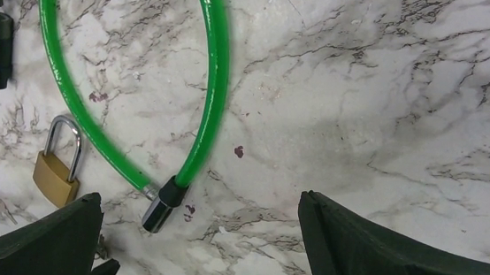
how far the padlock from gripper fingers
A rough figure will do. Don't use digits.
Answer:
eleven inches
